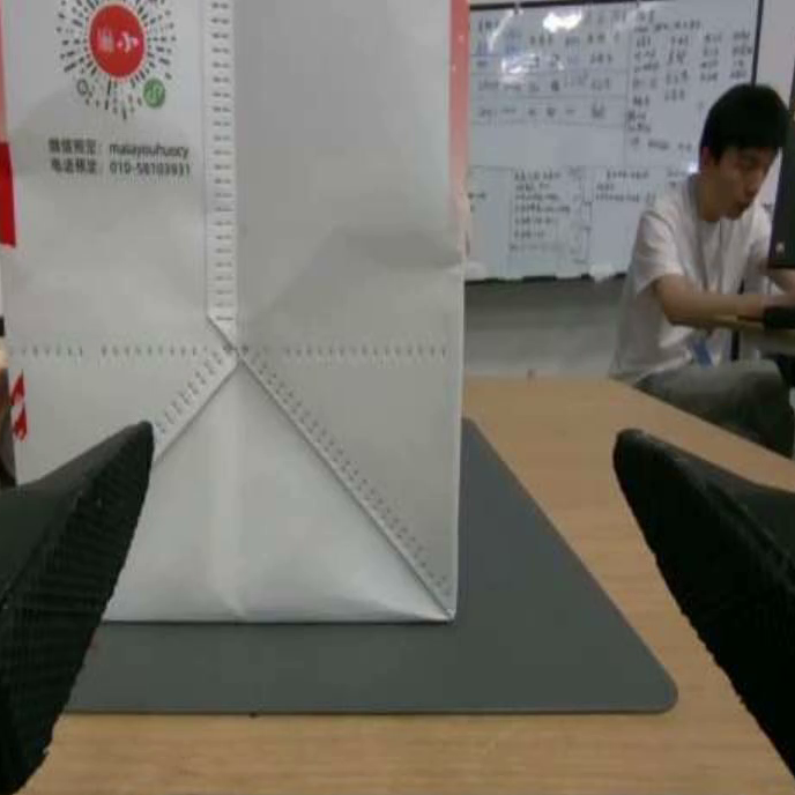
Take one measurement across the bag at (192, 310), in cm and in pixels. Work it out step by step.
Actual size ≈ 19.2 cm
Edge pixels: (5, 310), (461, 310)
Size in the image = 461 - 5 = 456 px
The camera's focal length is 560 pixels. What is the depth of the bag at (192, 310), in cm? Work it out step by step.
Depth = focal length * actual size / size in the image = 560 * 19.2 / 456 = 23.6 cm
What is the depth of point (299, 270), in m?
0.235
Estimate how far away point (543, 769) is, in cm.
17.6
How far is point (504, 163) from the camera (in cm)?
244.4
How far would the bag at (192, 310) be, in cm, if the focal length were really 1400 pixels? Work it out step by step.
Depth = focal length * actual size / size in the image = 1400 * 19.2 / 456 = 58.9 cm
